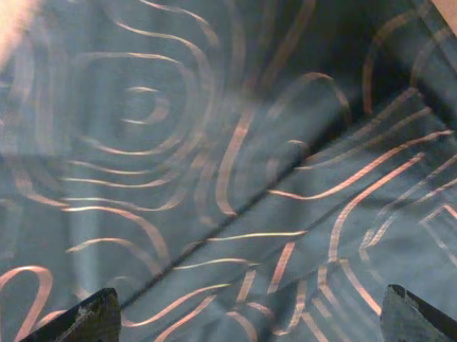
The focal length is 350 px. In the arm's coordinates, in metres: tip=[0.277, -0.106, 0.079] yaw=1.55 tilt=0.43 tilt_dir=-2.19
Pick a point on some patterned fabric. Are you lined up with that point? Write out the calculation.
Patterned fabric: pixel (245, 159)
Where the gripper would land: (310, 227)
Offset right in the picture ≈ -0.037 m
Offset up in the picture ≈ 0.033 m
Picture right, in the arm's axes = (cos(yaw), sin(yaw)) = (cos(1.55), sin(1.55)) = (0.021, 1.000)
Picture up, in the arm's axes = (-sin(yaw), cos(yaw)) = (-1.000, 0.021)
Move = offset right × picture right + offset up × picture up = -0.037 × (0.021, 1.000) + 0.033 × (-1.000, 0.021) = (-0.034, -0.036) m
New position = tip + move = (0.277, -0.106) + (-0.034, -0.036) = (0.243, -0.142) m
Distance to move = √((-0.034)² + (-0.036)²) = 0.050 m
Lined up (within 0.02 m)? 0.050 ≥ 0.02, so no
